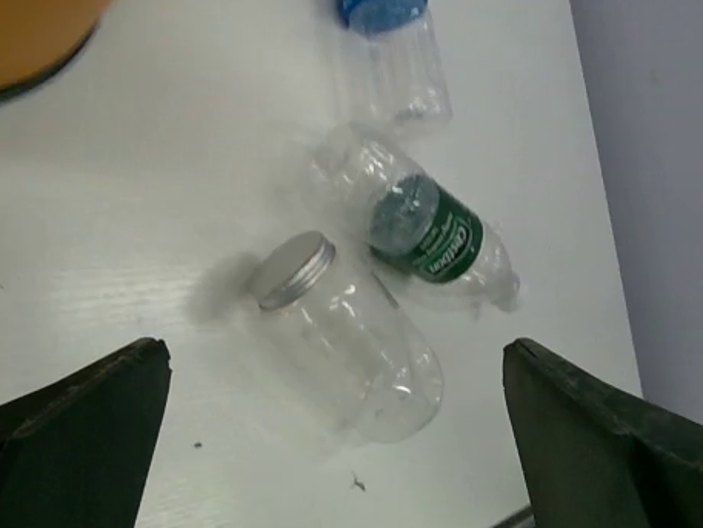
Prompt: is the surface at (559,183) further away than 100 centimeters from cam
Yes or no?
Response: No

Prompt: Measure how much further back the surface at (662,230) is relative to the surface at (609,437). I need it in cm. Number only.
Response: 72.0

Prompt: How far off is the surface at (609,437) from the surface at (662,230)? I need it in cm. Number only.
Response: 81.9

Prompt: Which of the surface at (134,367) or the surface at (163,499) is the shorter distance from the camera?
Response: surface at (134,367)

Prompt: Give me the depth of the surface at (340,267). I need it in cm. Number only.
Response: 33.7

